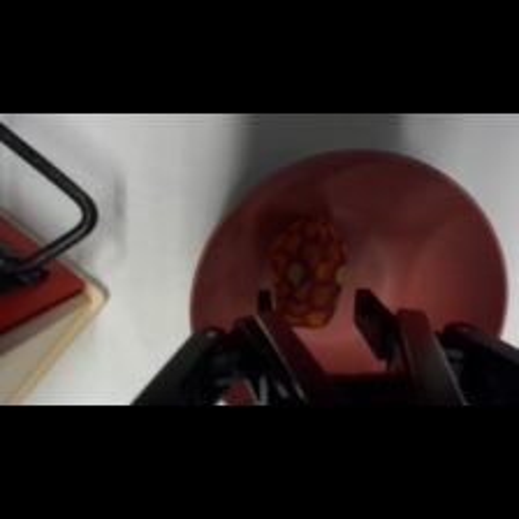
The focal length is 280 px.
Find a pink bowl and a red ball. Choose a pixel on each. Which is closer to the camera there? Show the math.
Pink bowl: at (418, 221), depth ≈ 17.9 cm
Red ball: at (309, 269), depth ≈ 15.2 cm
Comparison: 15.2 < 17.9
Closer: red ball
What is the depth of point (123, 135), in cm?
19.1
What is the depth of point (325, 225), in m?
0.163
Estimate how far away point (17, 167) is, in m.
0.194
